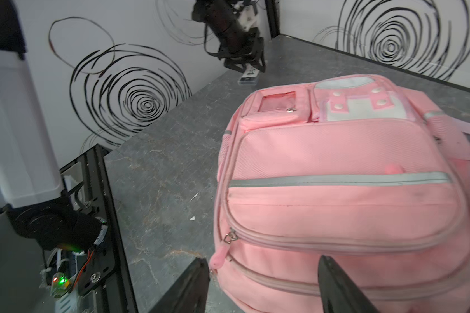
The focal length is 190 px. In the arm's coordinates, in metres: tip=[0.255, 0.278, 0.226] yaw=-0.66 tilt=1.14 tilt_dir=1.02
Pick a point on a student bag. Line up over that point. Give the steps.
Student bag: pixel (334, 201)
Spot straight below the gripper: (284, 285)
Offset right in the picture ≈ 0.054 m
Offset up in the picture ≈ 0.059 m
Picture right, in the arm's axes = (cos(yaw), sin(yaw)) = (cos(-0.66), sin(-0.66)) = (0.790, -0.613)
Picture up, in the arm's axes = (-sin(yaw), cos(yaw)) = (0.613, 0.790)
Move = offset right × picture right + offset up × picture up = 0.054 × (0.790, -0.613) + 0.059 × (0.613, 0.790) = (0.079, 0.014) m
New position = tip + move = (0.255, 0.278) + (0.079, 0.014) = (0.334, 0.292) m
Length of the move = √(0.079² + 0.014²) = 0.080 m
Lined up already (within 0.02 m)? 0.080 ≥ 0.02, so no
